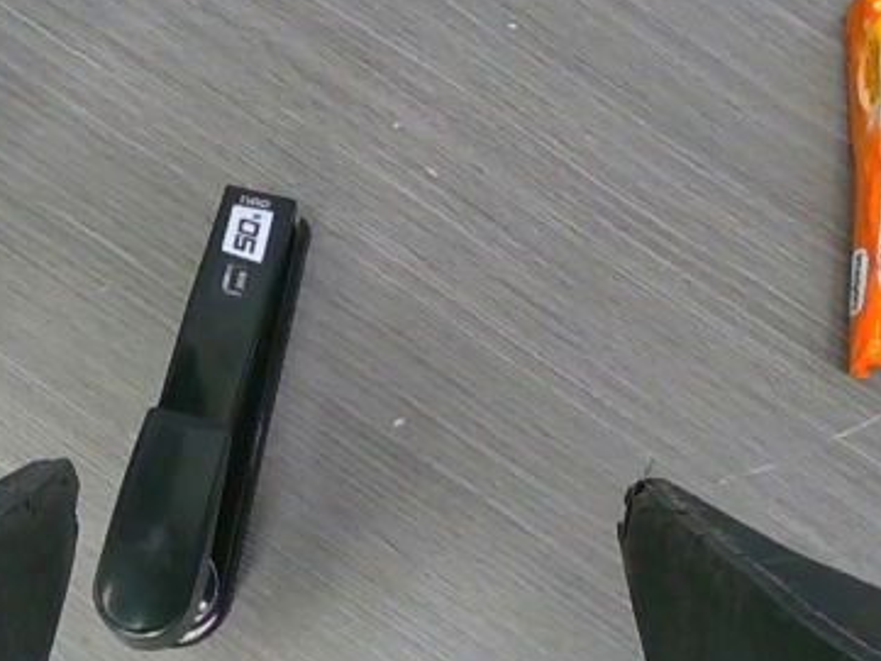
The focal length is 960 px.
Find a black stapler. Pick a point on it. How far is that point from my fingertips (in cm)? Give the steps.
Where the fingertips would meet: pixel (344, 492), depth ≈ 14.9 cm
Black stapler: pixel (189, 489), depth ≈ 26.7 cm
Ahead = object depth − fingertip depth = 26.7 − 14.9 = 11.8 cm
Right of the fingertips ≈ -4.6 cm
Down from the fingertips ≈ 1.3 cm
Straight-line distance = √(ahead² + right² + down²) = √(11.8² + (-4.6)² + 1.3²) = 12.7 cm
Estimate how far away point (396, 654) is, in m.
0.323
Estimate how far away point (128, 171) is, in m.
0.342
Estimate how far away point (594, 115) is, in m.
0.348
